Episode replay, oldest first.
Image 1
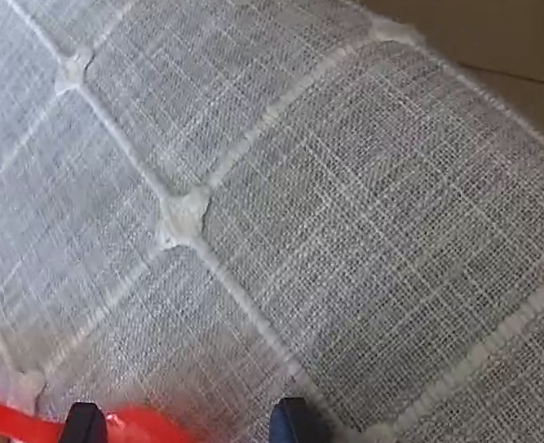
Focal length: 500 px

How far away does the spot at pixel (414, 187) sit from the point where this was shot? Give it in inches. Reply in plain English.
The distance between the lens and the spot at pixel (414, 187) is 4.8 inches.
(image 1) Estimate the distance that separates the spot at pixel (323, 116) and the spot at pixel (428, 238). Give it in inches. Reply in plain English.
The real-world distance between the spot at pixel (323, 116) and the spot at pixel (428, 238) is approximately 1.5 inches.
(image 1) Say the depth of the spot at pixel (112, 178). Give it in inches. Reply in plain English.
The estimated depth of the spot at pixel (112, 178) from the camera is 6.4 inches.
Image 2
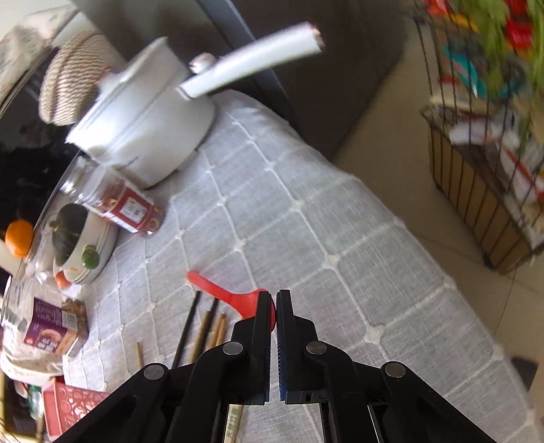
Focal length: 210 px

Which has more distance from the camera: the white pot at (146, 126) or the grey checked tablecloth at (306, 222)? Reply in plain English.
Of the two, the grey checked tablecloth at (306, 222) and the white pot at (146, 126), the farther is the white pot.
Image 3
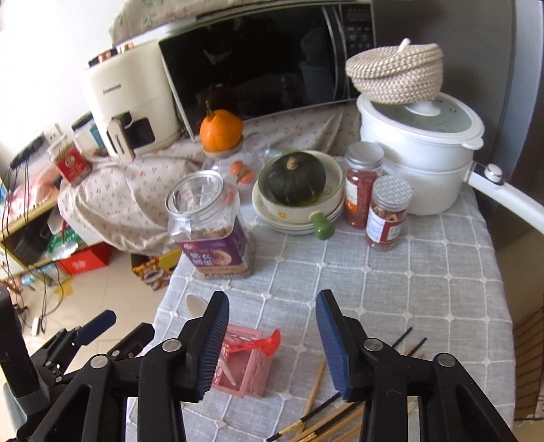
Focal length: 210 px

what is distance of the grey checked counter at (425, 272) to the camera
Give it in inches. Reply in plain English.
The distance from the camera to the grey checked counter at (425, 272) comes out to 13.7 inches.
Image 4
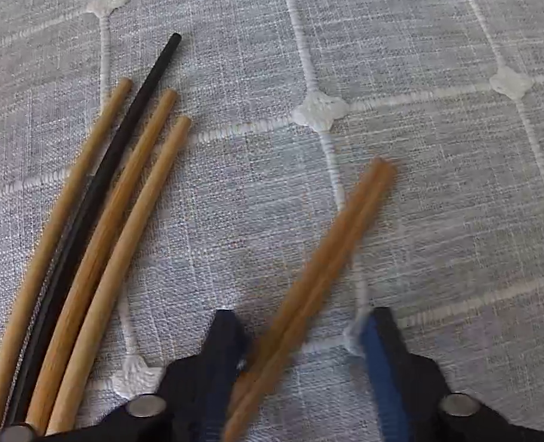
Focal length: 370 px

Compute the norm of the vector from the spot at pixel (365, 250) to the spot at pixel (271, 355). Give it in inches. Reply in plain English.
The Euclidean distance from the spot at pixel (365, 250) to the spot at pixel (271, 355) measures 1.6 inches.
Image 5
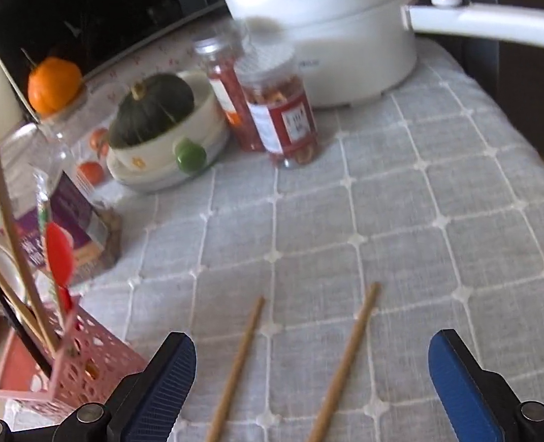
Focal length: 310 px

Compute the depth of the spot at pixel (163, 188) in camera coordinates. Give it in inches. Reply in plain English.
The distance from the camera to the spot at pixel (163, 188) is 16.7 inches.
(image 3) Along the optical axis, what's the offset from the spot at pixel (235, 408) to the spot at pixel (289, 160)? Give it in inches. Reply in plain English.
Along the optical axis, the spot at pixel (289, 160) lies beyond the spot at pixel (235, 408) by 5.1 inches.
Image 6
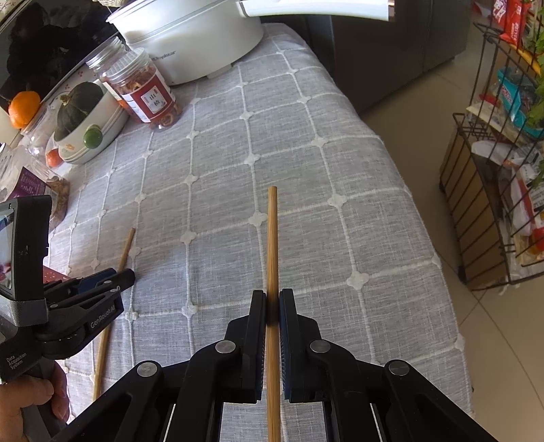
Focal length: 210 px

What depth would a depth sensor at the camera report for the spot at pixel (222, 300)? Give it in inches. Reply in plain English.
Seen from the camera, the spot at pixel (222, 300) lies at a depth of 7.9 inches.
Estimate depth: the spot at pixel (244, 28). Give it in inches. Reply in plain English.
The distance between the lens and the spot at pixel (244, 28) is 11.4 inches.
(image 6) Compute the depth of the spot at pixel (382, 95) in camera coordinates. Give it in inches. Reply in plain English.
From the look of it, the spot at pixel (382, 95) is 22.7 inches from the camera.
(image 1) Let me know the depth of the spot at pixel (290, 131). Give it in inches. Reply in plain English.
The spot at pixel (290, 131) is at a depth of 5.4 inches.
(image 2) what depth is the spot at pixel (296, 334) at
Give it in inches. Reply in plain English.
The estimated depth of the spot at pixel (296, 334) from the camera is 3.5 inches.
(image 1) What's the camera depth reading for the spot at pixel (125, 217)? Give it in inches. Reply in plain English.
The spot at pixel (125, 217) appears at a camera distance of 6.1 inches.
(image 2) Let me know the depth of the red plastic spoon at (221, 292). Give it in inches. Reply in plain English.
The distance from the camera to the red plastic spoon at (221, 292) comes out to 9.4 inches.
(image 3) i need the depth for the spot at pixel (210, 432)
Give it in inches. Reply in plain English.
Measured from the camera, the spot at pixel (210, 432) is 9.8 inches away.
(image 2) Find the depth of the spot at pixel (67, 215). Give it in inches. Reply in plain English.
The spot at pixel (67, 215) lies at roughly 12.8 inches from the camera.
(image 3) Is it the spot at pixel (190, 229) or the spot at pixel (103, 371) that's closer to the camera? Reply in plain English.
Of the spot at pixel (190, 229) and the spot at pixel (103, 371), the camera is closer to the spot at pixel (103, 371).
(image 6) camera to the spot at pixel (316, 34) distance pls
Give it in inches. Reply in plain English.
Along the camera's viewing axis, the spot at pixel (316, 34) is 15.1 inches out.
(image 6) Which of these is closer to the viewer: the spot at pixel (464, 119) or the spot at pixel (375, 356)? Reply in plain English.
Of the spot at pixel (464, 119) and the spot at pixel (375, 356), nearest the camera position is the spot at pixel (375, 356).
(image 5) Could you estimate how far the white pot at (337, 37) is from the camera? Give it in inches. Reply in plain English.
The depth of the white pot at (337, 37) is 14.0 inches.
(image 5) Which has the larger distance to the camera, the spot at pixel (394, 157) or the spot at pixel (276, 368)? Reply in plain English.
Between the spot at pixel (394, 157) and the spot at pixel (276, 368), the more distant from the lens is the spot at pixel (394, 157).
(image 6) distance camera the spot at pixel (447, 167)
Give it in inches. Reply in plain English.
Along the camera's viewing axis, the spot at pixel (447, 167) is 16.8 inches out.
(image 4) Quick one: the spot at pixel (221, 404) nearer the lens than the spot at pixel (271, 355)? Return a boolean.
True
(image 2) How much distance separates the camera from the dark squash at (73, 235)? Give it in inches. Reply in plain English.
From the lens, the dark squash at (73, 235) is about 12.6 inches away.
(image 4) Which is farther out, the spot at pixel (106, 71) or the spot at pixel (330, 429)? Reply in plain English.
As for the spot at pixel (106, 71) and the spot at pixel (330, 429), the farther away is the spot at pixel (106, 71).
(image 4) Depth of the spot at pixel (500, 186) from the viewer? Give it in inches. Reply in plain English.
The depth of the spot at pixel (500, 186) is 5.1 inches.
